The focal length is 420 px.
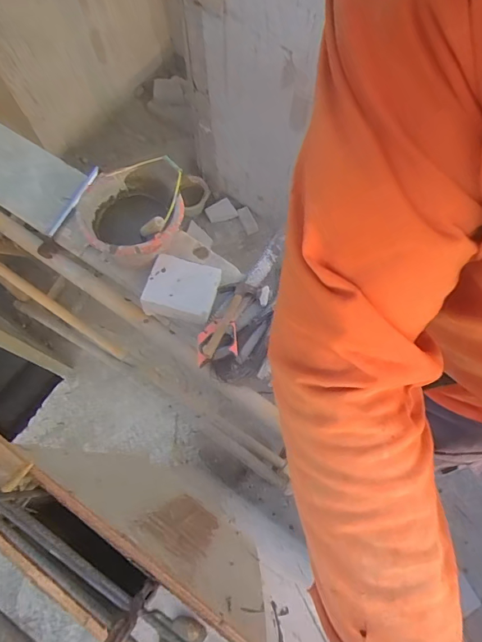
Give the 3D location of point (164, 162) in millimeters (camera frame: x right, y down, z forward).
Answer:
(-233, -482, 1271)

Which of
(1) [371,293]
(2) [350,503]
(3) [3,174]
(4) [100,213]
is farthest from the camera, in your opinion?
(3) [3,174]

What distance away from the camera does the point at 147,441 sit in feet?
8.738

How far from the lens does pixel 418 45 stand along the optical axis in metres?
0.137

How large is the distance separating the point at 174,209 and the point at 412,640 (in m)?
1.111

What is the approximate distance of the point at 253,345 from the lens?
1227 millimetres

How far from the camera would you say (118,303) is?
1317mm

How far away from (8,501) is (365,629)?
1.434 ft

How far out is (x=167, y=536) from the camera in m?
0.630

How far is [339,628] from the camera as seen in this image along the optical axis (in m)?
0.211

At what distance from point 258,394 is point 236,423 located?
97.7cm

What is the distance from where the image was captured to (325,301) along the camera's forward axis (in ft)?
0.646

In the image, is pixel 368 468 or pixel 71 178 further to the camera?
pixel 71 178

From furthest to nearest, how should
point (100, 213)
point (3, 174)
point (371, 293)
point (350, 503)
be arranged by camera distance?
point (3, 174), point (100, 213), point (350, 503), point (371, 293)

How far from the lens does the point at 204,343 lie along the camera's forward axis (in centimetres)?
120.2

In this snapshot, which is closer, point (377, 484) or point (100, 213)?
point (377, 484)

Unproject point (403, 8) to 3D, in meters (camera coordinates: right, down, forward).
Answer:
(0.052, -0.100, 0.134)

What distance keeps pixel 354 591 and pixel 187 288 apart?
3.587 feet

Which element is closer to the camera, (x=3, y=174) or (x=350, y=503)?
(x=350, y=503)

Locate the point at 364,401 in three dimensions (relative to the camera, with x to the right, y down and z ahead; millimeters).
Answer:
(62, 41, 212)

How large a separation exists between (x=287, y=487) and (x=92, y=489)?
2.949 feet

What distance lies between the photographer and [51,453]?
25.28 inches

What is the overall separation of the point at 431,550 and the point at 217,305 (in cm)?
108.2
